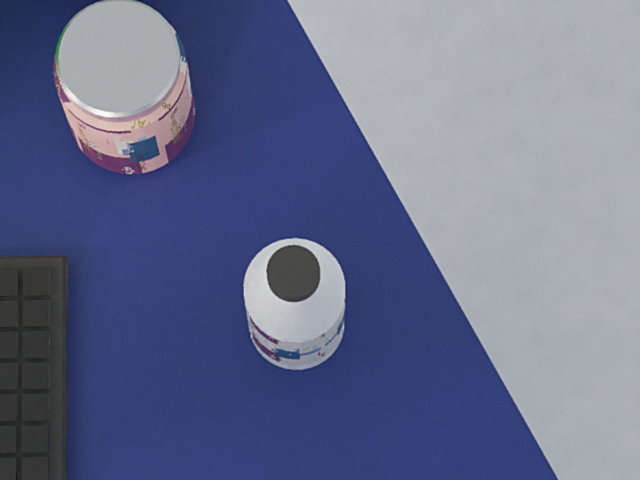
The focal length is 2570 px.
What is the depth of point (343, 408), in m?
1.54
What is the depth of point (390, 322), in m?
1.55
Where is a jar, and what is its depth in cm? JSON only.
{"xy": [124, 86], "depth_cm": 146.4}
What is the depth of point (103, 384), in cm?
154.6
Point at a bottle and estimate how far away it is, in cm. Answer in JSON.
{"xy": [295, 303], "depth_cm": 143.2}
